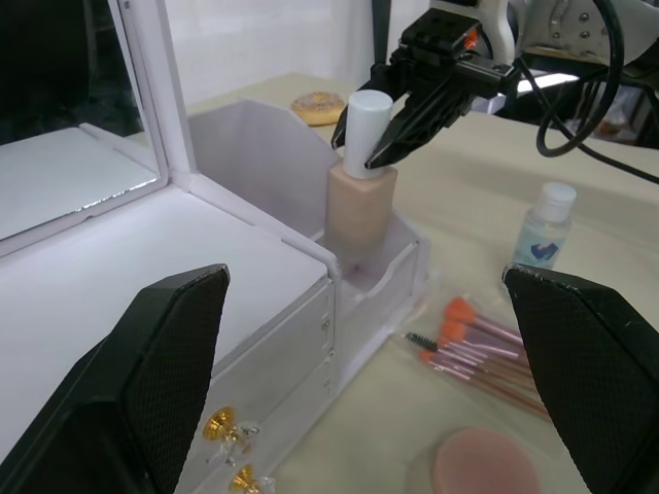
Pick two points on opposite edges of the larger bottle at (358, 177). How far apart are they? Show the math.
Real size ≈ 4.3 cm
Edge pixels: (328, 173), (395, 184)
Size in pixels = sqrt((395 - 328)^2 + (184 - 173)^2) = 68 px
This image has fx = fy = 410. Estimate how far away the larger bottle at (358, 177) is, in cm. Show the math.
Depth = focal length * real size / size in pixels = 410 * 4.3 / 68 = 25.9 cm
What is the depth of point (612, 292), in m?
0.073
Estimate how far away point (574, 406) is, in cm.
7.4
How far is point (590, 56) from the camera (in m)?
0.275
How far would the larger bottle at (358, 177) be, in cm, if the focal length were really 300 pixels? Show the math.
Depth = focal length * real size / size in pixels = 300 * 4.3 / 68 = 19.0 cm
